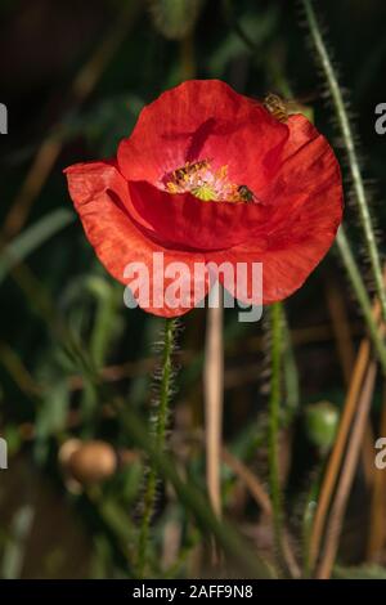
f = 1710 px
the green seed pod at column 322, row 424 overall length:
0.6 in
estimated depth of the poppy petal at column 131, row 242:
16.1 in
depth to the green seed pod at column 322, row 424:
20.4 in
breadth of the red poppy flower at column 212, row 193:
2.6 in
